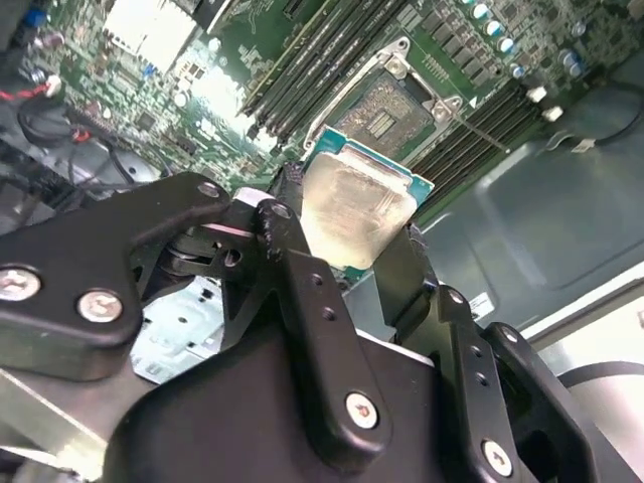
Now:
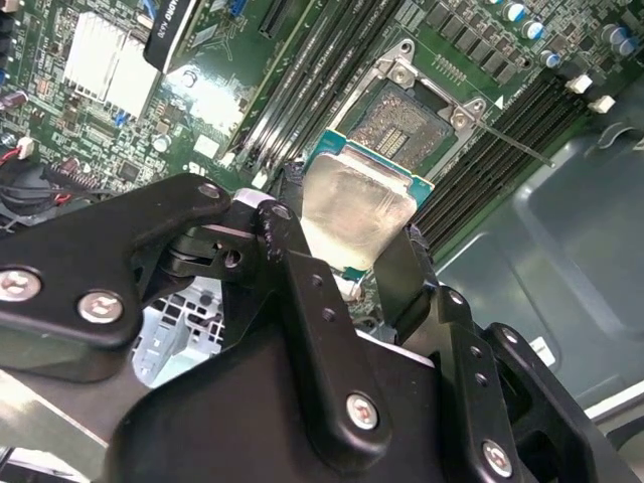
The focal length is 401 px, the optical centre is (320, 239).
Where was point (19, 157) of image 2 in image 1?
[46, 94]
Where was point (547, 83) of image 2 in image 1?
[513, 90]
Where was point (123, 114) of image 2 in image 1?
[151, 67]
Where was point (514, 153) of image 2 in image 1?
[482, 145]
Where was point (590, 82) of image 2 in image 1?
[545, 93]
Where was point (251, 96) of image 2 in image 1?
[266, 67]
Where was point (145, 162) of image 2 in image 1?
[162, 114]
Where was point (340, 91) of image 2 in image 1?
[343, 73]
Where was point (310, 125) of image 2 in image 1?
[314, 99]
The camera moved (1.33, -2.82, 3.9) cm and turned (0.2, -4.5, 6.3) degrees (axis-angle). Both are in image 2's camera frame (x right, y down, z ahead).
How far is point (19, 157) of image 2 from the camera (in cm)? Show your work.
In image 1: (46, 94)
Lens distortion: small
Without the rotation = (46, 94) rotated by (-0.2, 4.5, -6.3) degrees = (77, 130)
Parallax in x = 77 - 19 = 58 px
Pixels from centre = 77 - 320 = -243 px
Depth = (focal length * move right - pixels from centre * move ahead) / parallax = (401 * 1.33 - (-243) * 3.9) / 58 = (533.33 - (-947.7)) / 58 = 1481.03 / 58 = 25.5 cm
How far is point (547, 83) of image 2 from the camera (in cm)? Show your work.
In image 1: (513, 90)
Lens distortion: small
Without the rotation = (513, 90) rotated by (-0.2, 4.5, -6.3) degrees = (535, 63)
Parallax in y = 63 - 83 = -20 px
Pixels from centre = 63 - 239 = -176 px
Depth = (focal length * move down - pixels from centre * move ahead) / parallax = (401 * (-2.82) - (-176) * 3.9) / (-20) = (-1130.82 - (-686.4)) / (-20) = -444.42 / (-20) = 22.2 cm
